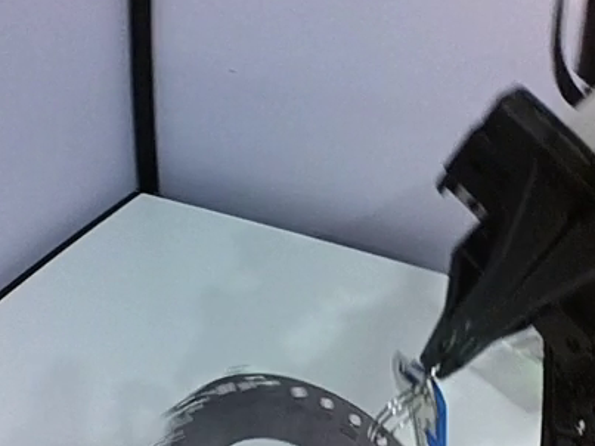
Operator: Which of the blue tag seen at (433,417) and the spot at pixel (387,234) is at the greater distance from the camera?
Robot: spot at pixel (387,234)
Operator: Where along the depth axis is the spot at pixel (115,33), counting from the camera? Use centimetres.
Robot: 75.5
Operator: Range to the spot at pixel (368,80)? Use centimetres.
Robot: 71.3
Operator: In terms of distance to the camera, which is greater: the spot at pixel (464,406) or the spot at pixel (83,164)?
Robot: spot at pixel (83,164)
